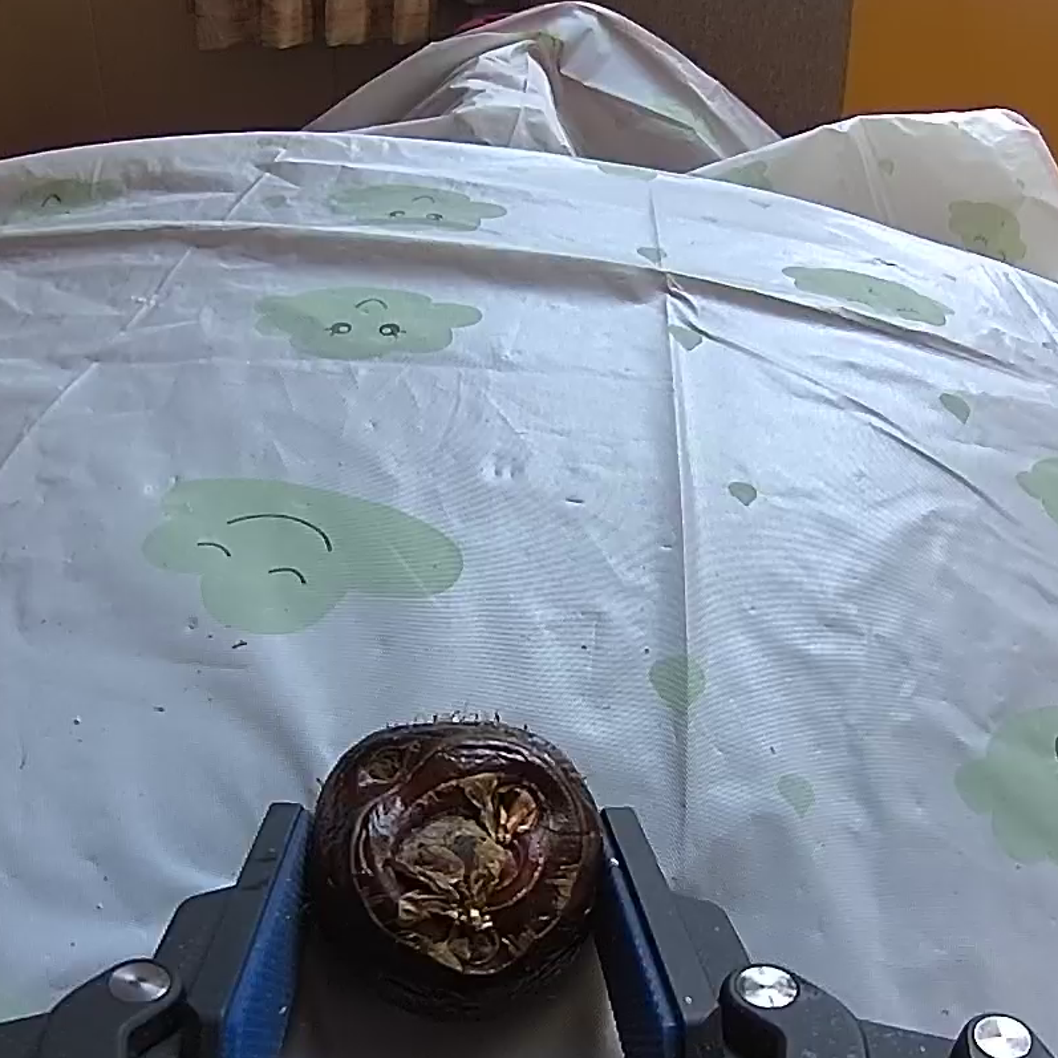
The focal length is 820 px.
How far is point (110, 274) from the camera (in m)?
0.256
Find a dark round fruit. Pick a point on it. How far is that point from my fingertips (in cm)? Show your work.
Where the fingertips would meet: pixel (455, 840), depth: about 12.9 cm
Dark round fruit: pixel (457, 836), depth: about 10.4 cm
Forward = object depth - fingertip depth = 10.4 - 12.9 = -2.5 cm
Right of the fingertips: about 0.0 cm
Down from the fingertips: about -0.8 cm
Straight-line distance = sqrt(forward^2 + right^2 + down^2) = sqrt((-2.5)^2 + 0.0^2 + (-0.8)^2) = 2.6 cm
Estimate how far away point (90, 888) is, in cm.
11.6
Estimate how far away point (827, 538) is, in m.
0.176
